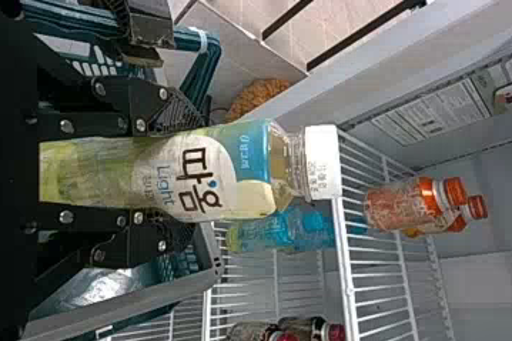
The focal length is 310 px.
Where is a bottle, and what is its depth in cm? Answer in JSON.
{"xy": [227, 171], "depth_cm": 14.6}
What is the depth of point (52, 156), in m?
0.167
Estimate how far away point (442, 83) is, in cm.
39.2
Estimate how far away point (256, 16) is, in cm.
130.3
